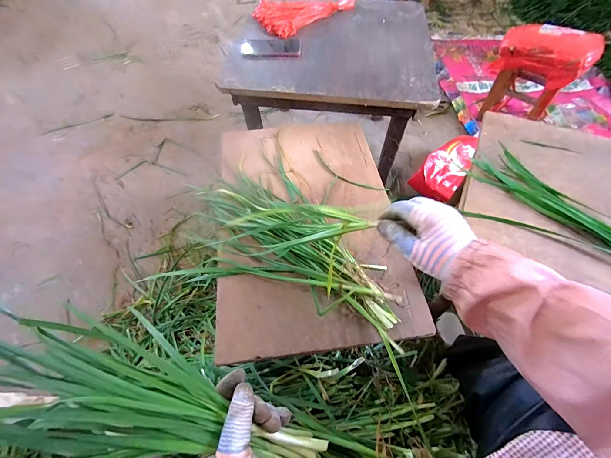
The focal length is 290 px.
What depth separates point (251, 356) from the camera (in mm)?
445

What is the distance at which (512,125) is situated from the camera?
0.664 meters

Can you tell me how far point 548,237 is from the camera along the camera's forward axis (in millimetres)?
501

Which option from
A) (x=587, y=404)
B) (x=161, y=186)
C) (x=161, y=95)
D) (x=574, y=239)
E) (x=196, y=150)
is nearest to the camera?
(x=587, y=404)

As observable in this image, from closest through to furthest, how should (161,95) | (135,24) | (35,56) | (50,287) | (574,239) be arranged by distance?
(574,239)
(50,287)
(161,95)
(35,56)
(135,24)

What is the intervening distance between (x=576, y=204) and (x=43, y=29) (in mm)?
2691

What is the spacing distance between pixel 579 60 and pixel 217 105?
1.371 metres

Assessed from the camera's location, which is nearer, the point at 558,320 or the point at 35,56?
the point at 558,320

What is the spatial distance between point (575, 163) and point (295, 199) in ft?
1.861

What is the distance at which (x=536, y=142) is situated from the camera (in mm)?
635

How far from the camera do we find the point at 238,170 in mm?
662

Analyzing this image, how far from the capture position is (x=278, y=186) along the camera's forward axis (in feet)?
2.078

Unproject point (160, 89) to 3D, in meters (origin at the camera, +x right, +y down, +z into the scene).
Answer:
(-0.731, -0.705, 1.489)

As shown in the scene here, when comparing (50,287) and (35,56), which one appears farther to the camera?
(35,56)

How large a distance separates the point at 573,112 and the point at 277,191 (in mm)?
1456

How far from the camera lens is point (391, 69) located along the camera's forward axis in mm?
778

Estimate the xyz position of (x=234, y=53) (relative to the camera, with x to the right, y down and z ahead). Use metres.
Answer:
(-0.211, -0.521, 0.874)

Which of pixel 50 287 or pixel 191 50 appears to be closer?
pixel 50 287

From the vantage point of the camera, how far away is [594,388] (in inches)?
9.34

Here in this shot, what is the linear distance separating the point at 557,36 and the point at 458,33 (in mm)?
900

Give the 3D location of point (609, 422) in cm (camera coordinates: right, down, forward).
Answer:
(24.3, 15.5, 23.6)

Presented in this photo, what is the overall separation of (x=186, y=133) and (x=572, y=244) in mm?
1332

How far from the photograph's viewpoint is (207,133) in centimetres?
128.9
